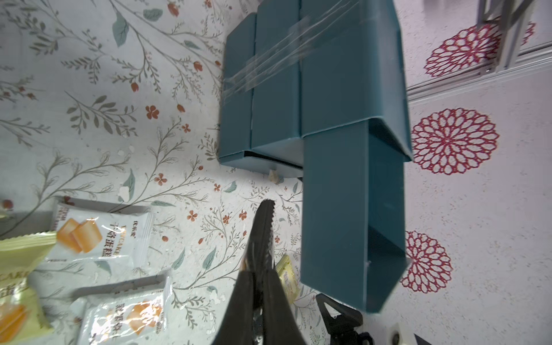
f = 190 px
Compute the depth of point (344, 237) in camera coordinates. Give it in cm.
Depth: 15.7 cm.
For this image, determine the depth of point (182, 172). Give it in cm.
I'd estimate 25.8 cm.
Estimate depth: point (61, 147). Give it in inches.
It's 7.0 in away.
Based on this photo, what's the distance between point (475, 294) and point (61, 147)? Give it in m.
I get 0.900 m.
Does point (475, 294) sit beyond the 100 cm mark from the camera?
no
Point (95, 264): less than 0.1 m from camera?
no
